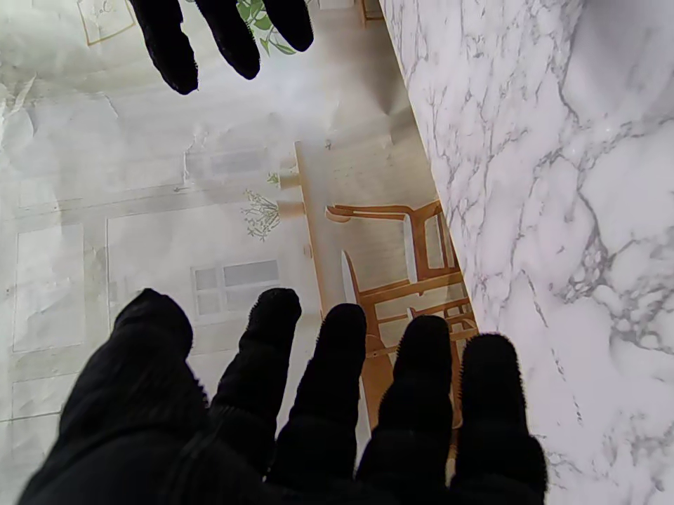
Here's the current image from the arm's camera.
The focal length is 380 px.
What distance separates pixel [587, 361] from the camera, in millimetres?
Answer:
266 mm
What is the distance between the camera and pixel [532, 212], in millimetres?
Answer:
307 mm
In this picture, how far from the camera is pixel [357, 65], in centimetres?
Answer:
69.3 cm
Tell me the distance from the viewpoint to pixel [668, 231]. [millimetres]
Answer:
193 mm
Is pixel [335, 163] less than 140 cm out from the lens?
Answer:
yes
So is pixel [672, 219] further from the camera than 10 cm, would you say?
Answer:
yes
